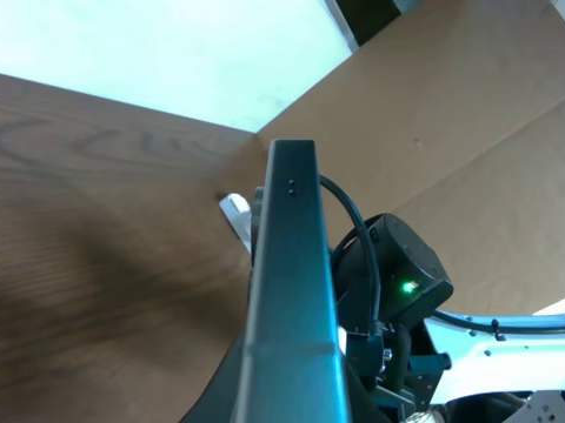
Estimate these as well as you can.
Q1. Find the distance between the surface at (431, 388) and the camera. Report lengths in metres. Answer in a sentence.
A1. From the viewpoint of this photo, the surface at (431, 388) is 0.278 m away.

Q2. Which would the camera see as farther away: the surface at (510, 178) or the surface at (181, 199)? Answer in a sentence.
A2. Of the surface at (510, 178) and the surface at (181, 199), the one with the larger depth is the surface at (510, 178).

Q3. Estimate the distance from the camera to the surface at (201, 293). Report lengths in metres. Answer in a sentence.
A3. The surface at (201, 293) lies at roughly 0.544 m from the camera.

